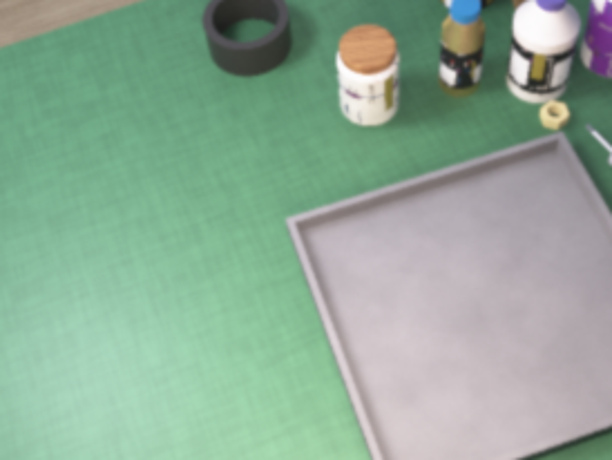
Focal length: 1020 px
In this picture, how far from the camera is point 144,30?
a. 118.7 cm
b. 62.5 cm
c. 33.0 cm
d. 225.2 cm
a. 118.7 cm
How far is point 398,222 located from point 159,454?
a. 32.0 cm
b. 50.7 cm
a. 32.0 cm
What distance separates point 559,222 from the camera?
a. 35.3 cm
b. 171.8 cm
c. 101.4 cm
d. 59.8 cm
c. 101.4 cm
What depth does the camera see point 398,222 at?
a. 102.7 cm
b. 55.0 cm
a. 102.7 cm
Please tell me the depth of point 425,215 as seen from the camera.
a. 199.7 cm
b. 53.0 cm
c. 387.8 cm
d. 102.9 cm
d. 102.9 cm
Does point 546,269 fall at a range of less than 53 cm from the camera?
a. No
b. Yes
a. No
